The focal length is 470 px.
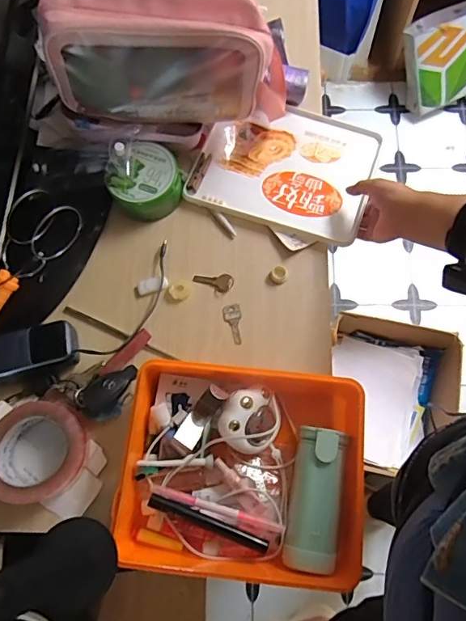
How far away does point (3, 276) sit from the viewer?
0.61 meters

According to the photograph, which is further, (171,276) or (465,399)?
(465,399)

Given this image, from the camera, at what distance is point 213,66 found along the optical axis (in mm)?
562

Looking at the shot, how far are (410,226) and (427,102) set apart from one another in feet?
3.81

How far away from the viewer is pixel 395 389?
123.2cm

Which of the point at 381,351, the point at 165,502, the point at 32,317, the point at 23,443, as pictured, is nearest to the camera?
the point at 165,502

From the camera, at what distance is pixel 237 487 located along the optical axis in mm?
523

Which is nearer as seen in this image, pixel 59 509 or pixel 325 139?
pixel 59 509

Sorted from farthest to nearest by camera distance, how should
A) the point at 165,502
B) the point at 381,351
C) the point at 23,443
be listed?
the point at 381,351 → the point at 23,443 → the point at 165,502

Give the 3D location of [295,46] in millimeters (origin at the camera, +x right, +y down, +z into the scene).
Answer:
(114, -475, 834)

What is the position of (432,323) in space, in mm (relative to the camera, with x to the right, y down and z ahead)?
(573, 36, 1330)

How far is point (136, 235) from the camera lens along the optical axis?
666 millimetres

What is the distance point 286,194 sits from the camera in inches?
26.13

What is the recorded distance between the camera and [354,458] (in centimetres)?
52.6

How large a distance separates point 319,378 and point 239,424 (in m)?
0.10

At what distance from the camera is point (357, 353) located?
124.2 centimetres

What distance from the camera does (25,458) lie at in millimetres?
569

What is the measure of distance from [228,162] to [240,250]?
0.14 metres

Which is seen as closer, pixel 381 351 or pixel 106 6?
pixel 106 6

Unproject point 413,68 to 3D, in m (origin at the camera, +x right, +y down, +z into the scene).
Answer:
(0.560, -0.748, 1.420)

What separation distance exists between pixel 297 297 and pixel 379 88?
3.993ft

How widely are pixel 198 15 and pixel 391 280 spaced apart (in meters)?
1.00

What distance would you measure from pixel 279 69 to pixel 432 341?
2.586ft
